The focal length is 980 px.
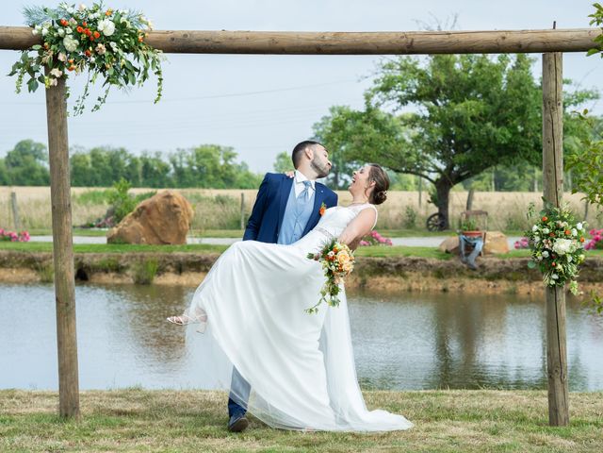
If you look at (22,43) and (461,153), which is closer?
(22,43)

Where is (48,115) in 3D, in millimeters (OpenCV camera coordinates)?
(-1877, -821, 7242)

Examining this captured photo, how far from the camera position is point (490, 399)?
8.36m

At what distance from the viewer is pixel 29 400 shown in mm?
8289

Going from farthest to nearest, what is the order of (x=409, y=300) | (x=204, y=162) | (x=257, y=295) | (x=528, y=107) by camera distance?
(x=204, y=162)
(x=528, y=107)
(x=409, y=300)
(x=257, y=295)

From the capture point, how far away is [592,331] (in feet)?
50.9

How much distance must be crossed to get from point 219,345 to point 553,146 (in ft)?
9.52

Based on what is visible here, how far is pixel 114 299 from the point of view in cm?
1784

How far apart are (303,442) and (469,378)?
5152 mm

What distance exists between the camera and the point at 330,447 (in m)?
6.50

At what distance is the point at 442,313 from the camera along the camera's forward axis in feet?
55.0

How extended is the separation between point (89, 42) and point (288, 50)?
150cm

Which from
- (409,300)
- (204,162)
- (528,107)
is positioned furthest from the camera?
(204,162)

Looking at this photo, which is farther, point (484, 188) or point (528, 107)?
point (484, 188)

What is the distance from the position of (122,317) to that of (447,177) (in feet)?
65.7

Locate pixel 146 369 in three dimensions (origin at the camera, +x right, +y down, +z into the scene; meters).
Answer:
(-1.87, 1.72, 11.76)

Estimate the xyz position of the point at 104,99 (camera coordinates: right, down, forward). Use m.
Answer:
(-1.54, -0.99, 7.61)

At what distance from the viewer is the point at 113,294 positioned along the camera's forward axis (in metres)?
18.4

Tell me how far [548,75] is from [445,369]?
5.55 metres

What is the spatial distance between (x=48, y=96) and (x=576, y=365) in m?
7.97

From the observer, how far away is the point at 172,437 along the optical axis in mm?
6855

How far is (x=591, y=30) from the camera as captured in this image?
7332 mm

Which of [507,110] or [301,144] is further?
[507,110]
